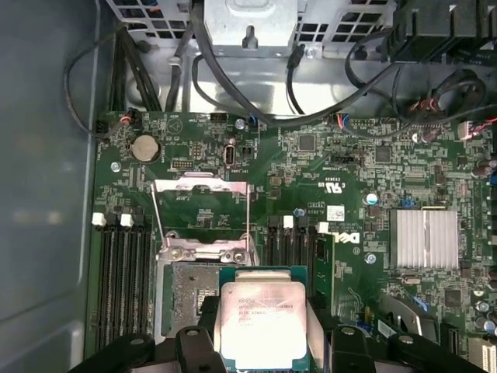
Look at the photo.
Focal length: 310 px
<question>how wide would u say the finned heat sink is
Give it in cm. Number only.</question>
<answer>4.8</answer>
<question>How far would I have to move to get from the cpu cover near (200,184) to the finned heat sink near (423,240) in a straight line, in cm? Number only.</question>
<answer>16.6</answer>
